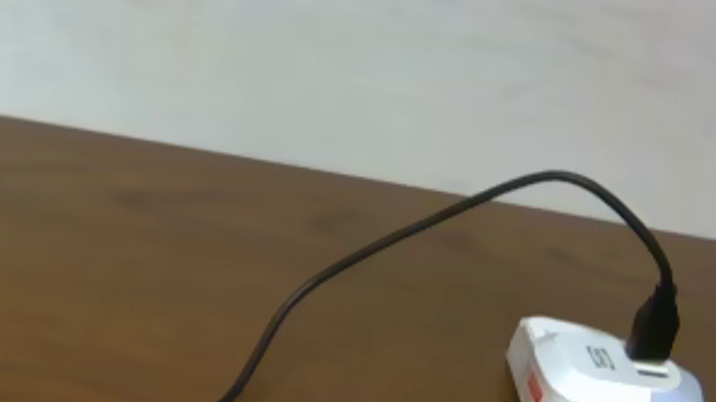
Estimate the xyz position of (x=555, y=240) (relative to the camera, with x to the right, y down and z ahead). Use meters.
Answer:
(0.138, 0.030, 0.594)

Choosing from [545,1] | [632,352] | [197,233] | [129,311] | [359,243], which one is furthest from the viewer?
[545,1]

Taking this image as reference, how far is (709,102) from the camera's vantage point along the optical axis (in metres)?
0.614

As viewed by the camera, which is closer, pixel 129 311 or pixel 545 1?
pixel 129 311

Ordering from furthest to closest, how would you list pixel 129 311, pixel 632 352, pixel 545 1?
pixel 545 1 > pixel 129 311 > pixel 632 352

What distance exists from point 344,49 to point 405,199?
11.9cm

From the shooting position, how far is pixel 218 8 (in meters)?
0.573

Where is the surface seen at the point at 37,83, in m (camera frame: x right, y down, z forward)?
(-0.249, -0.093, 0.590)

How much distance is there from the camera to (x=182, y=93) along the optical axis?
597 millimetres

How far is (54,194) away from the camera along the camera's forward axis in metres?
0.504

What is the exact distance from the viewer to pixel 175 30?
1.897 ft

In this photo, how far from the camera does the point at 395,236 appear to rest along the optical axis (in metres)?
0.543

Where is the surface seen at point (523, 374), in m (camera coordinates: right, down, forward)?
(0.076, 0.082, 0.383)

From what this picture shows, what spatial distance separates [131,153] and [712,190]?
1.435ft

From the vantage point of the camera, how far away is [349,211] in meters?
0.570

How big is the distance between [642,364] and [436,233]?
8.93 inches

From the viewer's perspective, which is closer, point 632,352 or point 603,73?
point 632,352

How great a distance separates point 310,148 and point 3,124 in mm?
242

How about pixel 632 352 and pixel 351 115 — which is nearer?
pixel 632 352

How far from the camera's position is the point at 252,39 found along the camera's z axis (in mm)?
583

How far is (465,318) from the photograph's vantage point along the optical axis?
47.1 centimetres

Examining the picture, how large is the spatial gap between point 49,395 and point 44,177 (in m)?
0.230

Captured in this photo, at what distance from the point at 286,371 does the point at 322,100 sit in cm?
26.9
